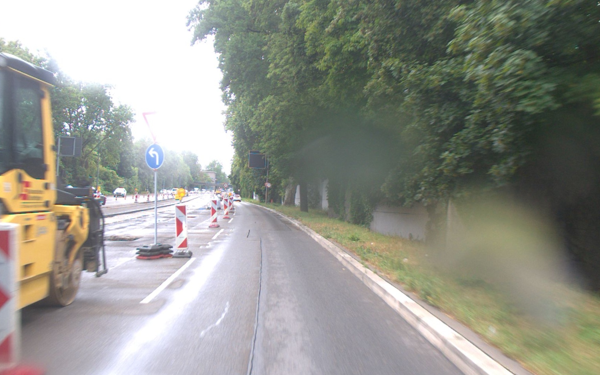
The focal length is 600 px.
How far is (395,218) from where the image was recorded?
25.4m

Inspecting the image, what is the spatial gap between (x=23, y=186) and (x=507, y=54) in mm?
6809

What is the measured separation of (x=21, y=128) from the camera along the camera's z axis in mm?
6321

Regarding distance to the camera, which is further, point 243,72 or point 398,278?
point 243,72

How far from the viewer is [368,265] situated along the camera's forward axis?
11.8m

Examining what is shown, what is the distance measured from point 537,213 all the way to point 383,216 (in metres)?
10.3

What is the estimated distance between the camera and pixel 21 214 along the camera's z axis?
6443 millimetres

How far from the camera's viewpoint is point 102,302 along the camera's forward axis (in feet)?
28.0

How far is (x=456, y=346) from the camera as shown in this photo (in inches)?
230

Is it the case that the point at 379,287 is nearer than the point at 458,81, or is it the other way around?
the point at 379,287

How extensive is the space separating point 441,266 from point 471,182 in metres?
1.93

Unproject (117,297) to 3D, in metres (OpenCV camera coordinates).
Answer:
(-2.75, 1.58, 8.87)

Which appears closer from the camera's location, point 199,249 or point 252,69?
point 199,249

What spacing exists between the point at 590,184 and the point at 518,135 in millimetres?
5575

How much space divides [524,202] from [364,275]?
6.55 m

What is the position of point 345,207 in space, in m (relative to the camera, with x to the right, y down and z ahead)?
(2.73, 1.14, 35.58)

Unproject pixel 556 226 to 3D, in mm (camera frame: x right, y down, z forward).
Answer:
(6544, 957, 15296)

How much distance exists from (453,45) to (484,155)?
267 cm

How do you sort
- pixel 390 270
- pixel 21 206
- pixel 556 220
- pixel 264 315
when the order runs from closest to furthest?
pixel 21 206 → pixel 264 315 → pixel 390 270 → pixel 556 220

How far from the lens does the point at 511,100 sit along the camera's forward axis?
29.3ft

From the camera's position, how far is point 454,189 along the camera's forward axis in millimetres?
13118

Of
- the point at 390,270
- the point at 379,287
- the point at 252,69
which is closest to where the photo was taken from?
the point at 379,287

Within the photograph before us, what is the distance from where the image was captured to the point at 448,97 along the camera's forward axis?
12.9 m
